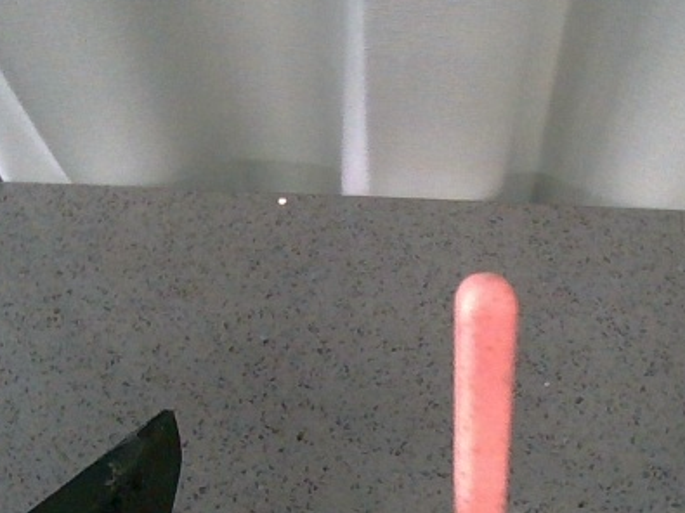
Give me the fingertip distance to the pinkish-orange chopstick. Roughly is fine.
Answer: 1 cm
